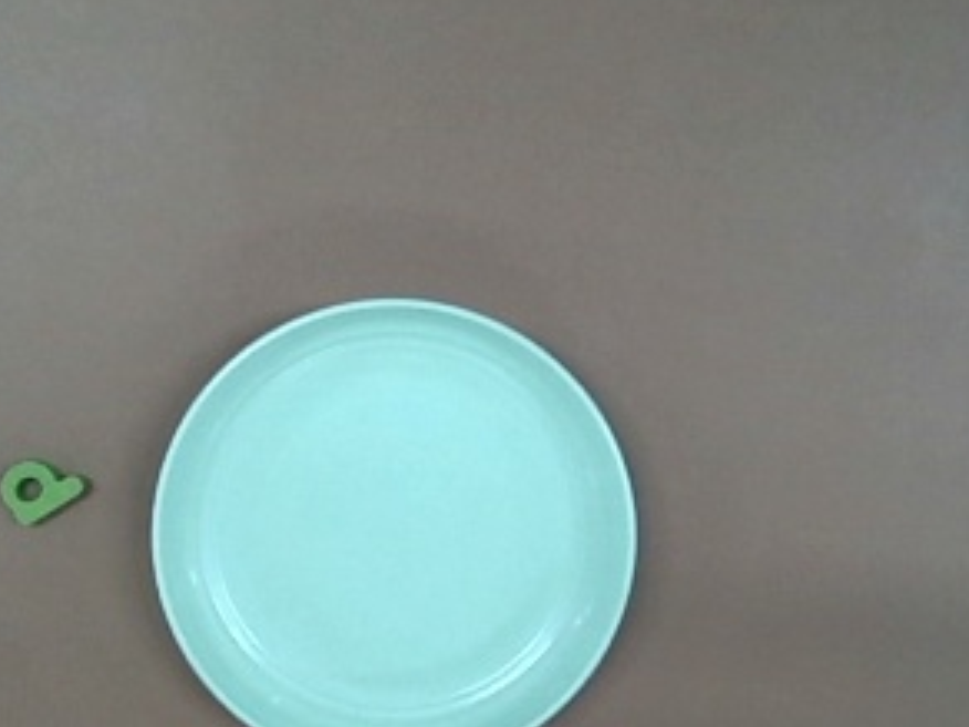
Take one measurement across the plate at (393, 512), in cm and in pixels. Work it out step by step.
Physical size ≈ 20.0 cm
Edge pixels: (154, 536), (635, 536)
Size in the image = 635 − 154 = 481 px
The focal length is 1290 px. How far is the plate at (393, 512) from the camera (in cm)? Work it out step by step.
Distance = focal length × physical size / size in the image = 1290 × 20.0 / 481 = 53.6 cm
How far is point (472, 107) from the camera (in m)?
0.530
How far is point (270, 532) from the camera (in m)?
0.551
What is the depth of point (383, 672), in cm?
56.1
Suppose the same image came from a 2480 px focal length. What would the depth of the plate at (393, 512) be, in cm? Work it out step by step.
Distance = focal length × physical size / size in the image = 2480 × 20.0 / 481 = 103.1 cm
